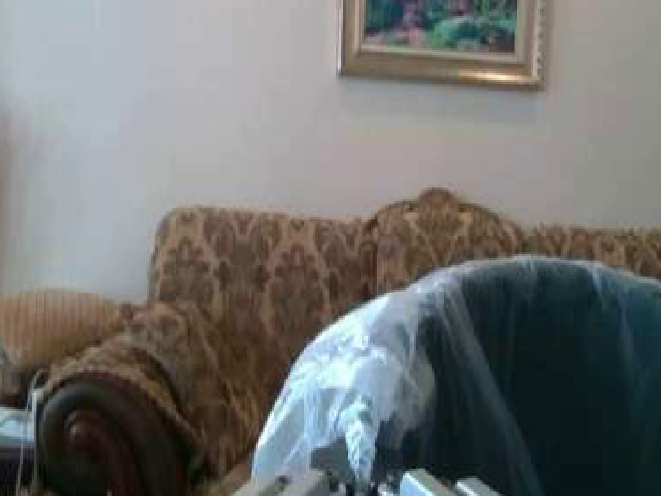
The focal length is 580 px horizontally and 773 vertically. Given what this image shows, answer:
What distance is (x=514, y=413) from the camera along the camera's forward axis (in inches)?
10.22

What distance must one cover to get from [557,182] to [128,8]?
68.57 inches

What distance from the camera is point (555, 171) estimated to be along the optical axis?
2.33 meters

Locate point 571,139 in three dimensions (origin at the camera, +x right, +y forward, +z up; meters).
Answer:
(0.969, 2.339, 0.327)

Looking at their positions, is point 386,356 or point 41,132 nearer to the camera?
point 386,356

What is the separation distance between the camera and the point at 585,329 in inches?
10.31

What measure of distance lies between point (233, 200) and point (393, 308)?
2.02 meters

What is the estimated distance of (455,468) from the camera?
0.797 ft

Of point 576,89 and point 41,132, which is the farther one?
point 576,89

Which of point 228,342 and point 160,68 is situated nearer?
point 228,342

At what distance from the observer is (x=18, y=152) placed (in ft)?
7.01

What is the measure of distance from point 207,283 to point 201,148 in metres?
0.49

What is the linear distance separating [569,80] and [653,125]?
1.248 feet

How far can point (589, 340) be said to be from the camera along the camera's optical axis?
26.1 cm

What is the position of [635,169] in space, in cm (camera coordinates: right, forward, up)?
(124.2, 236.4, 23.9)

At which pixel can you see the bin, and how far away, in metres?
(638,441), 0.254 metres

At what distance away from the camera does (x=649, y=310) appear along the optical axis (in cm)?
25.4

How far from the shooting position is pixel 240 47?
2.21 meters
